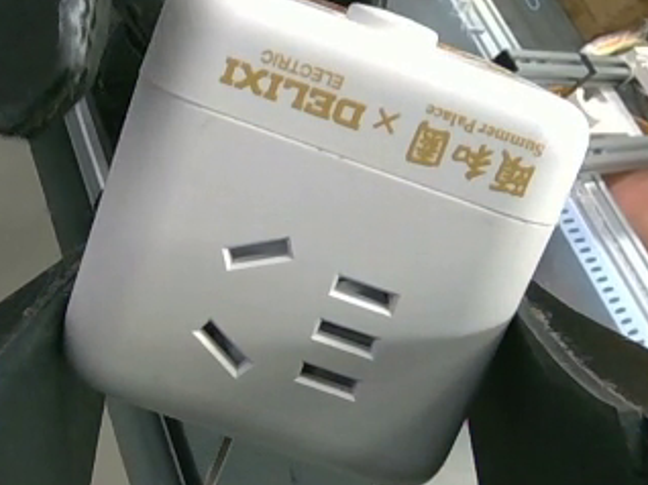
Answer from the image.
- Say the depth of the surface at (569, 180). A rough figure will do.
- 10 cm
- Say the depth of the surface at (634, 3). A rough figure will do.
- 293 cm
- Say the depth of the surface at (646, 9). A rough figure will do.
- 298 cm
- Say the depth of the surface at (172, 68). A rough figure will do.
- 9 cm
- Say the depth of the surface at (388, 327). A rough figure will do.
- 10 cm
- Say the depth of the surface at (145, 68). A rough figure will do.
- 10 cm
